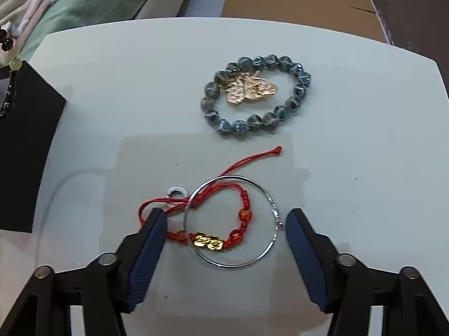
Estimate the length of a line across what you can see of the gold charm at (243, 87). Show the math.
Real size ~ 2.9 cm
Edge pixels: (225, 91), (269, 82)
Apparent size = sqrt((269 - 225)**2 + (91 - 82)**2) = 45 px
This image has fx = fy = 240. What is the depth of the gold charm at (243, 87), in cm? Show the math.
Depth = focal length * real size / apparent size = 240 * 2.9 / 45 = 15.5 cm
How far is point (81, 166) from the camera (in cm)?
14.4
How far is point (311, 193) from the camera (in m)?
0.125
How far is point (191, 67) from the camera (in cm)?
16.1
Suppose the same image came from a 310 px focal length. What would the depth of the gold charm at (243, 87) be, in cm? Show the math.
Depth = focal length * real size / apparent size = 310 * 2.9 / 45 = 20.0 cm
